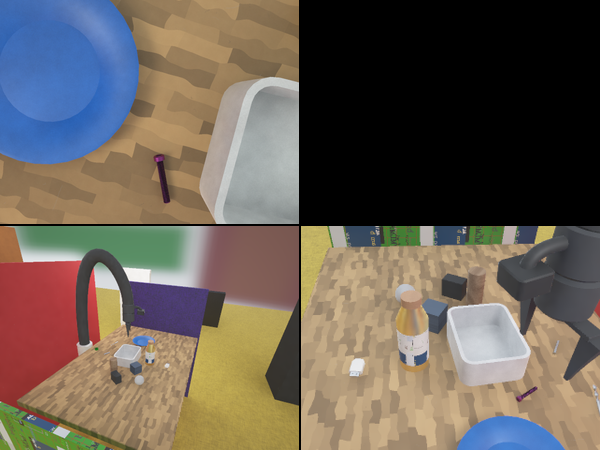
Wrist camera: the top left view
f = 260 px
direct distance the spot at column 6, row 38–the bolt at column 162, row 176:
17.2 cm
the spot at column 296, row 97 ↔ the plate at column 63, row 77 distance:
18.8 cm
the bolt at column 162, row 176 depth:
21.8 cm
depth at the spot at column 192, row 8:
21.7 cm
